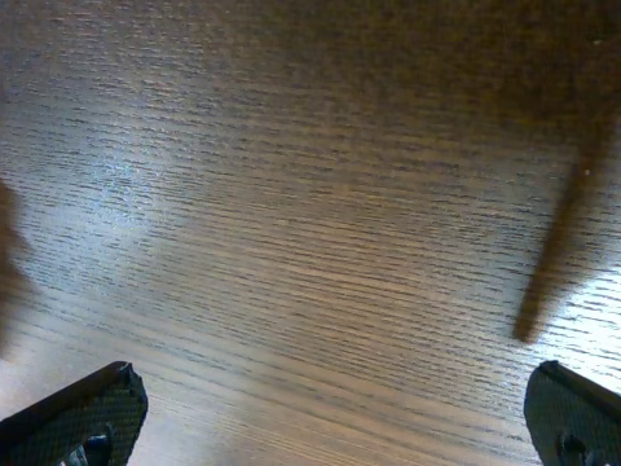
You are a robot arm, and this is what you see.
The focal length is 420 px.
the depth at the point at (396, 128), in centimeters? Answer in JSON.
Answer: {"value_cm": 8.4}
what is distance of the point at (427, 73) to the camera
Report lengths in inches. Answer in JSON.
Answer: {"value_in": 3.0}
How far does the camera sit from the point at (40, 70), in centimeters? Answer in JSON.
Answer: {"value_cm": 10.9}
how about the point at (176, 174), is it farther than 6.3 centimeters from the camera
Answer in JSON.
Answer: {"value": true}
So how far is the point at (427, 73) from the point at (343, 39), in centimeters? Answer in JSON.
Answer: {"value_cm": 1.7}
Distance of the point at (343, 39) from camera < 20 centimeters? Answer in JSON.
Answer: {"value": true}
